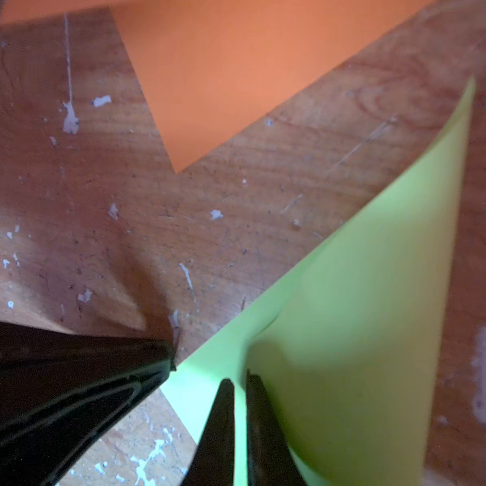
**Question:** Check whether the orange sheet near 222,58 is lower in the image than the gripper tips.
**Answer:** no

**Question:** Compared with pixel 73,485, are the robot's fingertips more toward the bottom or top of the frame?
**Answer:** top

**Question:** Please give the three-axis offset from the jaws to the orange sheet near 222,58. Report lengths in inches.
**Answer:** 0.3 inches left, 3.8 inches up, 1.8 inches forward

